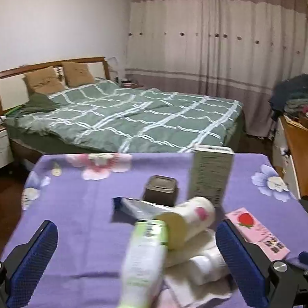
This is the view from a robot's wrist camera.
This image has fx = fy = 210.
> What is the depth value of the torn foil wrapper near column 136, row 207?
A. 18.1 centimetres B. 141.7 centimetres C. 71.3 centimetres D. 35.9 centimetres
D. 35.9 centimetres
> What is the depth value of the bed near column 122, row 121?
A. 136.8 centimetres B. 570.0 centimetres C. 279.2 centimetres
A. 136.8 centimetres
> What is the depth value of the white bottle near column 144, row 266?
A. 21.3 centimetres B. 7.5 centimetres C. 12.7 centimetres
A. 21.3 centimetres
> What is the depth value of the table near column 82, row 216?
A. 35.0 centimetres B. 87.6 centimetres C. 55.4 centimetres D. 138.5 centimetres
A. 35.0 centimetres
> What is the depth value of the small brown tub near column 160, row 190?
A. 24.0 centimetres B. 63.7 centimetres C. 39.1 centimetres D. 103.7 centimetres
C. 39.1 centimetres
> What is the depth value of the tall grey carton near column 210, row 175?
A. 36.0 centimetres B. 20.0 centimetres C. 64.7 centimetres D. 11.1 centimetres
A. 36.0 centimetres
